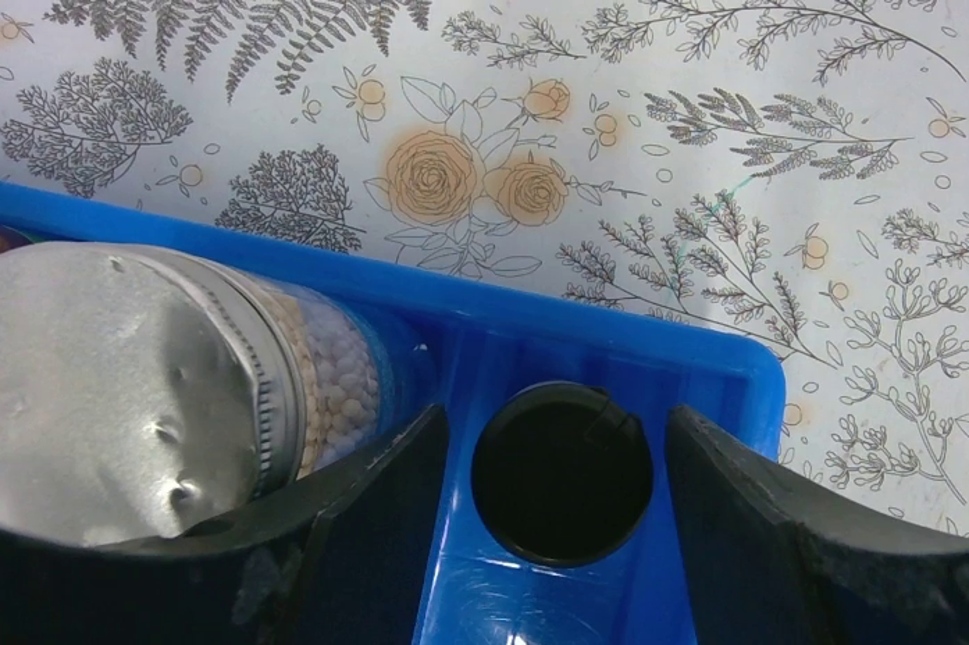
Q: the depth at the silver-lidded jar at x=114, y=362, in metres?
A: 0.086 m
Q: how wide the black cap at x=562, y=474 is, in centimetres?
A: 4.0 cm
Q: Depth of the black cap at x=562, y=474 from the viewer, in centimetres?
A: 13.2 cm
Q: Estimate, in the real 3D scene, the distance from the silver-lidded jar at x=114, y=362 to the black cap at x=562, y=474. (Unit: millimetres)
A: 84 mm
